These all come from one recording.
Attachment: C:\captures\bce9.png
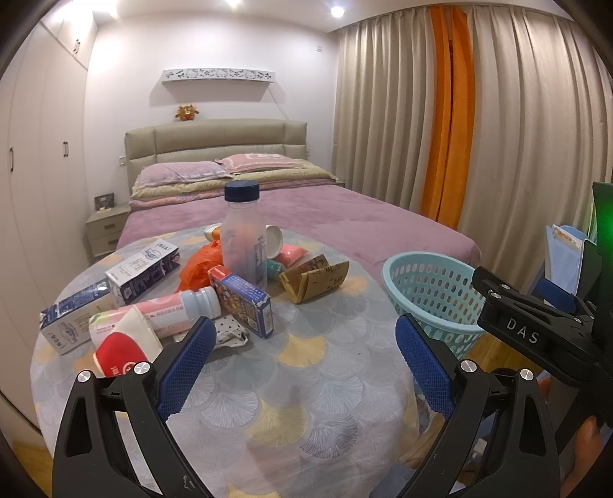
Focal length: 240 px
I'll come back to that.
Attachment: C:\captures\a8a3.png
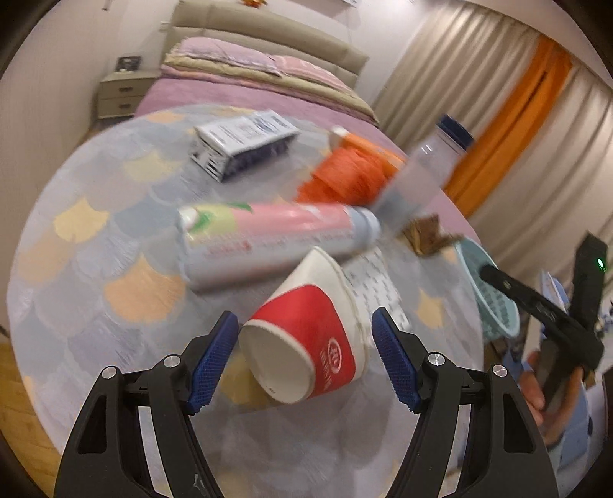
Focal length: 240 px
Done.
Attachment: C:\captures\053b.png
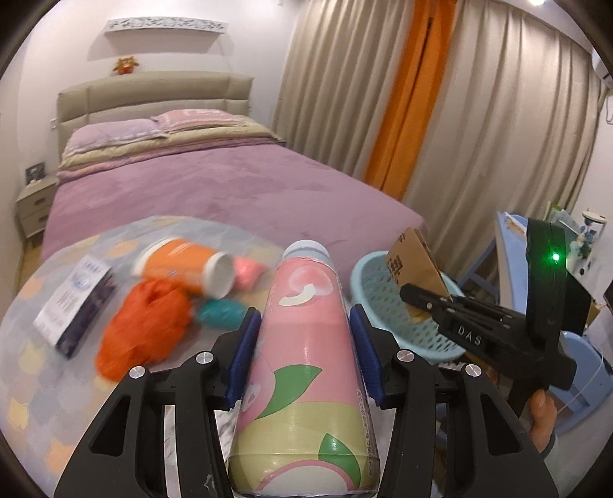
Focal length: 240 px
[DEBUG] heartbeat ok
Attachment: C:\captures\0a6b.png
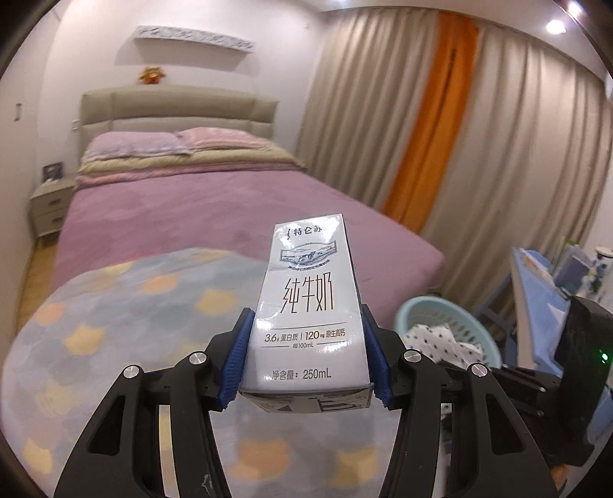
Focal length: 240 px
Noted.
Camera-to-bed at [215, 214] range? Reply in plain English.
The bed at [215, 214] has a depth from the camera of 92.3 centimetres.
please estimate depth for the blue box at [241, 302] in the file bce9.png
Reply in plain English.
The camera is separated from the blue box at [241, 302] in the file bce9.png by 23.9 centimetres.
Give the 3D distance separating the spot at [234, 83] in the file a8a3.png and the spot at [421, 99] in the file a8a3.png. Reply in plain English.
The spot at [234, 83] in the file a8a3.png and the spot at [421, 99] in the file a8a3.png are 182.1 centimetres apart.
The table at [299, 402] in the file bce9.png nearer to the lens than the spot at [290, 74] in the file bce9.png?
yes
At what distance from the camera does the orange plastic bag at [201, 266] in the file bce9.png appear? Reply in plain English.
The depth of the orange plastic bag at [201, 266] in the file bce9.png is 28.3 centimetres.
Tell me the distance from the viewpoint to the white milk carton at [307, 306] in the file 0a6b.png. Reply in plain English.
The distance between the camera and the white milk carton at [307, 306] in the file 0a6b.png comes out to 11.5 centimetres.
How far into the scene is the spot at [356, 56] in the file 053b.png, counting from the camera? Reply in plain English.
Looking through the camera, the spot at [356, 56] in the file 053b.png is about 152.4 centimetres away.
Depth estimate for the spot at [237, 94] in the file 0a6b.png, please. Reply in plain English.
The scene depth at the spot at [237, 94] in the file 0a6b.png is 176.3 centimetres.
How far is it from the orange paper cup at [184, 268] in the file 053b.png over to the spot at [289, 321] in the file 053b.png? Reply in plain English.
The distance separating the orange paper cup at [184, 268] in the file 053b.png and the spot at [289, 321] in the file 053b.png is roughly 17.6 centimetres.
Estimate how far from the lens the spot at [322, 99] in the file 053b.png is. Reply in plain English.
The camera sees the spot at [322, 99] in the file 053b.png at a depth of 193.0 centimetres.
